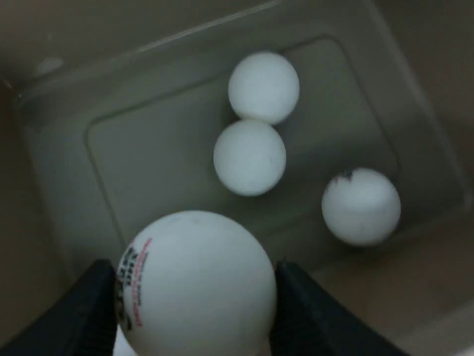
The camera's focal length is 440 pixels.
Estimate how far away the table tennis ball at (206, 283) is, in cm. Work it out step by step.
Physical size ≈ 3.7 cm
Opposite edges: (118, 283), (275, 283)
Size in pixels = 275 − 118 = 157 px
Distance from the camera = focal length × physical size ÷ size in pixels = 440 × 3.7 ÷ 157 = 10.4 cm
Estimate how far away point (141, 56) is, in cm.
28.4
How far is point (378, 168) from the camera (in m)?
0.278
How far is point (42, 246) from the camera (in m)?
0.232
